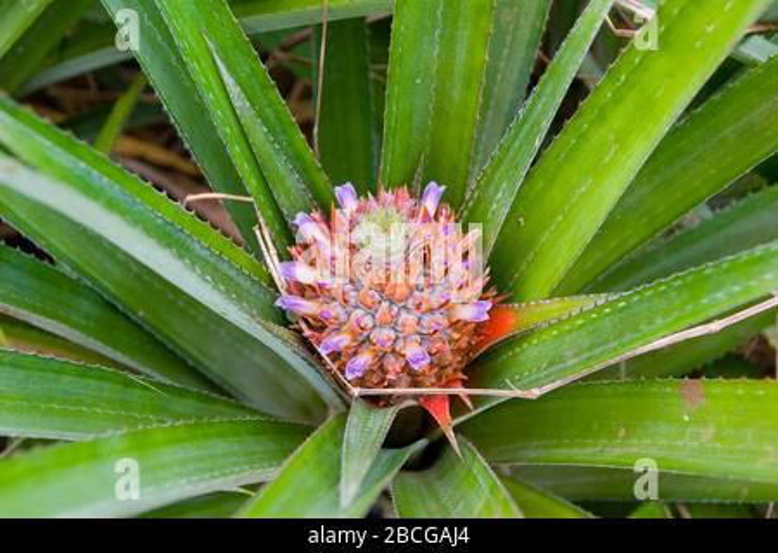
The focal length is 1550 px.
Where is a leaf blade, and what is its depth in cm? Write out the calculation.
Position in the image: (453, 489)
Opposite edges: (393, 489), (507, 491)
Span in pixels = sqrt((507 - 393)**2 + (491 - 489)**2) = 114 px
Physical span ~ 4.5 cm
Distance = focal length * physical span / span in pixels = 1550 * 4.5 / 114 = 61.2 cm
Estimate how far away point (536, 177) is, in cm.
63.0
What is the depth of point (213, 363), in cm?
69.6
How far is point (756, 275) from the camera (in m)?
0.547
